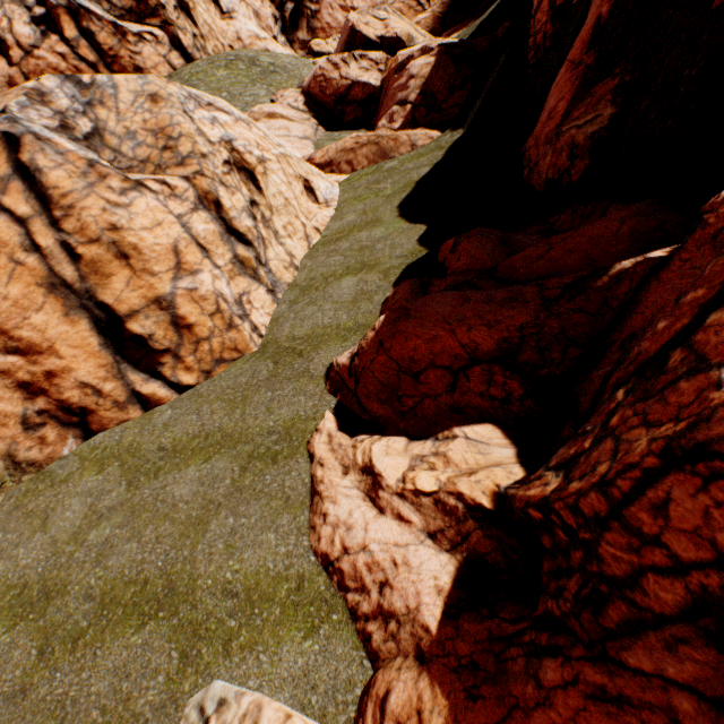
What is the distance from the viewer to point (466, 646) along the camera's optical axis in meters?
3.98

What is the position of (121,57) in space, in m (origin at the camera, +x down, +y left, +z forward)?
(-32.16, 25.36, 38.19)

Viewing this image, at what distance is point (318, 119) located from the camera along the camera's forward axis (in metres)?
27.2

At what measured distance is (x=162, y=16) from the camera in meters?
39.7

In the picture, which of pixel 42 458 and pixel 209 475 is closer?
pixel 209 475

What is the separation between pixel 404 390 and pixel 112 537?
6.64 m

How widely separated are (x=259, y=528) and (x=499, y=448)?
14.4ft

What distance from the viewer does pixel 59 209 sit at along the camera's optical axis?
29.5 ft

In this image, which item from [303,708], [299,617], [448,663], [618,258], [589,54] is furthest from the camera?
[589,54]

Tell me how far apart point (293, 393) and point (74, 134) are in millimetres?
9526

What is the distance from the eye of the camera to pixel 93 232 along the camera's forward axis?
30.1ft

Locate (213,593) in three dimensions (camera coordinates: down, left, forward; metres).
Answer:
(3.76, 2.42, 5.89)

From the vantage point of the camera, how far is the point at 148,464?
8.51 m

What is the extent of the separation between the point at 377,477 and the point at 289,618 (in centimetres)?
238

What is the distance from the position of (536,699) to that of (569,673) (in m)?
0.38

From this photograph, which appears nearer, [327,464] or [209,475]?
[327,464]

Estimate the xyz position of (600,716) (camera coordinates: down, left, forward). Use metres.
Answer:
(2.77, -1.86, 2.83)

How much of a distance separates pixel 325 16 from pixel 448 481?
8039cm

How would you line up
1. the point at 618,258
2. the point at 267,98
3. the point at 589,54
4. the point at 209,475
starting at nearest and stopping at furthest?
the point at 618,258 < the point at 209,475 < the point at 589,54 < the point at 267,98

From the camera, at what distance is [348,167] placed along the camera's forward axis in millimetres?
19203

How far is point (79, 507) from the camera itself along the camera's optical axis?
8.14 m

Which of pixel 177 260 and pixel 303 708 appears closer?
pixel 303 708

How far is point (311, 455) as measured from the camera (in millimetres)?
7168
